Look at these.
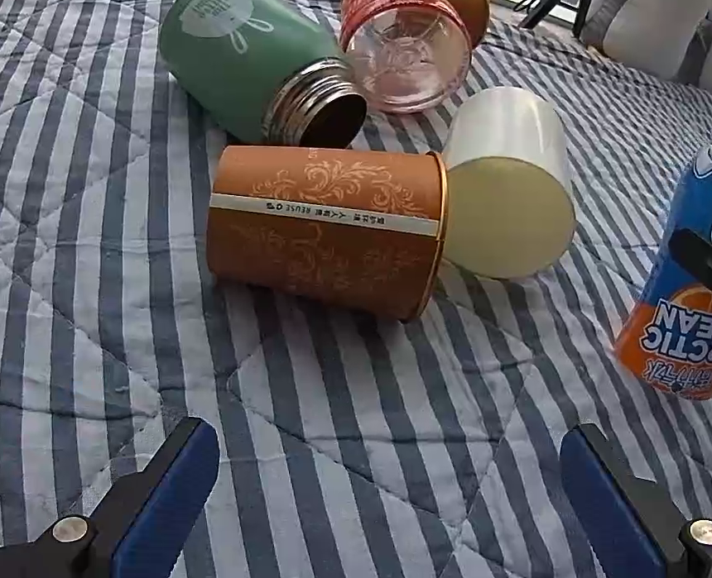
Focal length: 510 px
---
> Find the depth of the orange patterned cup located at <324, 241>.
17.7 centimetres
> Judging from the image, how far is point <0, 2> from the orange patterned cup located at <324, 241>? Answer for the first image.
36.7 centimetres
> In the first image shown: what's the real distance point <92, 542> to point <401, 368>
15.4 centimetres
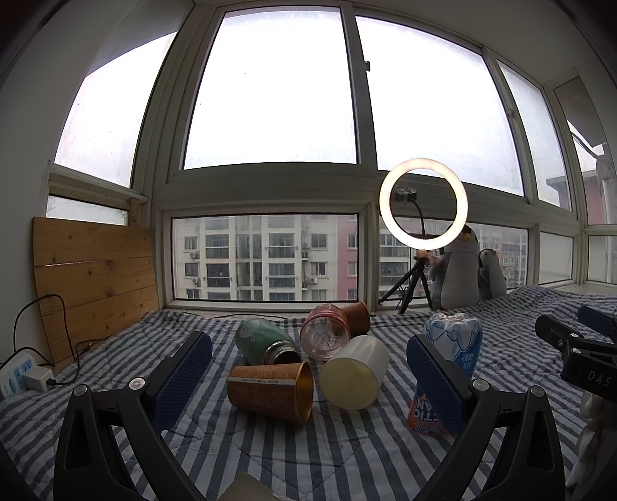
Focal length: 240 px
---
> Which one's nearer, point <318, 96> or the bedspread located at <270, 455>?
The bedspread located at <270, 455>
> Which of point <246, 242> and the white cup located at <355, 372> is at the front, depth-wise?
The white cup located at <355, 372>
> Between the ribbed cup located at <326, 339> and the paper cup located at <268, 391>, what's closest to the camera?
The paper cup
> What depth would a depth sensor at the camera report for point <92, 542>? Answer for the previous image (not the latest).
6.9 centimetres
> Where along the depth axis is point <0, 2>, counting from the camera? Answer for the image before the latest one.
28.7 centimetres
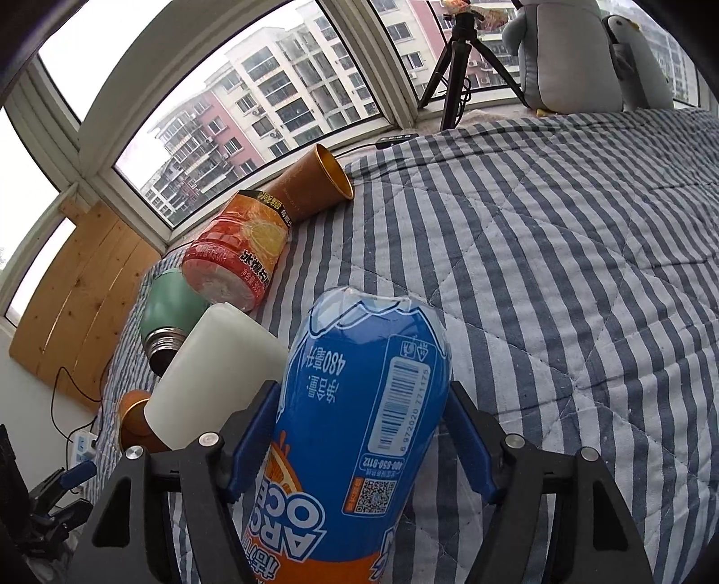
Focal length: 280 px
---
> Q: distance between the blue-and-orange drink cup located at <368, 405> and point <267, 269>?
18.4 centimetres
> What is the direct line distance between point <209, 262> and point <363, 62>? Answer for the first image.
17.5 centimetres
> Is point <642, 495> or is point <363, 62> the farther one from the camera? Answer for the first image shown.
Point <363, 62>
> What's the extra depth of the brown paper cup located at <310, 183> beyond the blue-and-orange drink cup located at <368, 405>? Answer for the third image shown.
16.4 centimetres
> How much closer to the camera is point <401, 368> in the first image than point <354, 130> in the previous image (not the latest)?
47.5 centimetres
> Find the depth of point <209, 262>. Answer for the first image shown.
18.7 centimetres
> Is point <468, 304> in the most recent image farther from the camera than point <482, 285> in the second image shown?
No
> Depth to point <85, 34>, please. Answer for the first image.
29.0 centimetres
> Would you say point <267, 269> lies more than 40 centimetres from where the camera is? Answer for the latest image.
No
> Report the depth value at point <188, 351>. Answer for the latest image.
14.2 centimetres
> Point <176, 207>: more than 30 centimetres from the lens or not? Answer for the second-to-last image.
Yes
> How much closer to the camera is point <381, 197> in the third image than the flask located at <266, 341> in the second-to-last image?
5.3 centimetres
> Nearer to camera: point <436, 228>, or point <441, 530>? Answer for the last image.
Point <441, 530>
